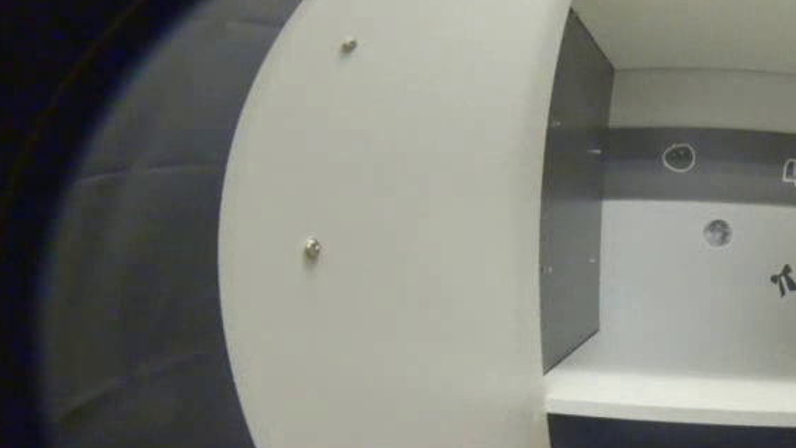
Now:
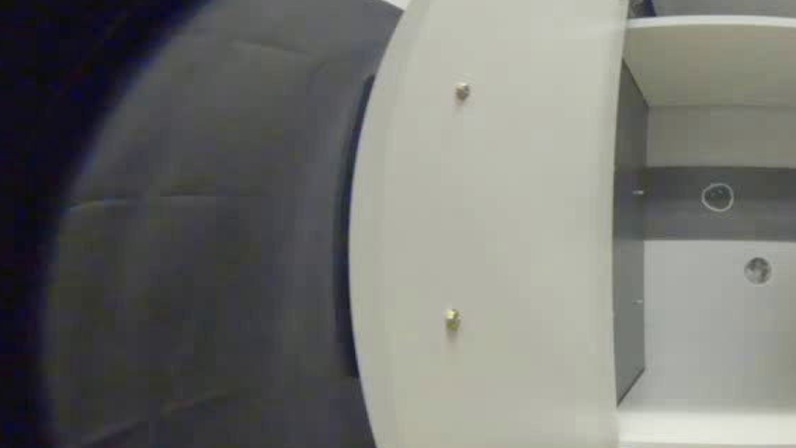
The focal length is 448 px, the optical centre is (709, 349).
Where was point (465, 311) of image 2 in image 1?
[333, 245]
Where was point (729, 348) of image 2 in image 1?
[684, 314]
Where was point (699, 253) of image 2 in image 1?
[658, 214]
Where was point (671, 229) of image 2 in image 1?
[630, 189]
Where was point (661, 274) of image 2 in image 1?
[618, 234]
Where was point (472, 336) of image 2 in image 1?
[349, 272]
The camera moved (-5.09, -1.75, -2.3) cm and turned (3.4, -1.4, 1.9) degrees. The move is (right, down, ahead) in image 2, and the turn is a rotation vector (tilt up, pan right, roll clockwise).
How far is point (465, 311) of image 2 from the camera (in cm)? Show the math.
Match in image 1: (333, 245)
Lens distortion: too large to triangulate
Depth ≈ 16.6 cm
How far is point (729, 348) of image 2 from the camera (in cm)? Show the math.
Match in image 1: (684, 314)
Lens distortion: small
Without the rotation = (684, 314) rotated by (-3.4, 1.4, -1.9) degrees = (694, 341)
Disparity in x = 694 - 729 = -35 px
Pixels from centre = 694 - 709 = -15 px
Depth = (focal length × move right - pixels from centre × move ahead) / disparity = (448 × (-5.09) - (-15) × (-2.3)) / (-35) = (-2280.32 - 34.5) / (-35) = -2314.82 / (-35) = 66.1 cm
